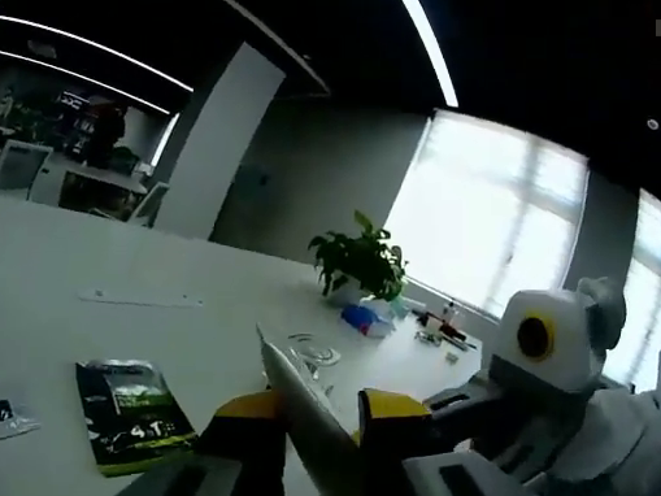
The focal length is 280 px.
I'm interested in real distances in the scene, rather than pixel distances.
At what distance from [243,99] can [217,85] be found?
0.385 meters

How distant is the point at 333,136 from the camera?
3269 millimetres

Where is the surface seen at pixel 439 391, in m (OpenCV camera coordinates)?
(0.278, 0.355, 0.584)

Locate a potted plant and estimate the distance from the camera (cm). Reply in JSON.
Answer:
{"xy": [361, 264], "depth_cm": 99.8}

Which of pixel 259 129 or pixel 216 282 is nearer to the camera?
pixel 216 282

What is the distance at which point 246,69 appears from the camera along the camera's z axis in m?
2.638

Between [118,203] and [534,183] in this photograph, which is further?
[118,203]

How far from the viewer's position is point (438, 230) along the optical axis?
8.042 feet

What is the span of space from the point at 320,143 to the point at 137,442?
3538 millimetres

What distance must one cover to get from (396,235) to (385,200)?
38.2 centimetres

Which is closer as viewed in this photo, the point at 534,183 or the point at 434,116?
the point at 534,183

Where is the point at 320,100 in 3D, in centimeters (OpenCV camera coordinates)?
(-13.5, -211.1, 353.3)

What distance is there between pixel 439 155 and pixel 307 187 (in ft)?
5.241

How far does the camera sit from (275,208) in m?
3.480

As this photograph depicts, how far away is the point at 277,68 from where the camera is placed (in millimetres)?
2920

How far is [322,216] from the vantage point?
308.8cm

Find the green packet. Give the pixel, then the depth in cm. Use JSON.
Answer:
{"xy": [130, 416], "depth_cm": 18.4}

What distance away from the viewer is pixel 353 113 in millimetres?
3189

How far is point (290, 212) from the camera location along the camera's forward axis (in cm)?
334.1
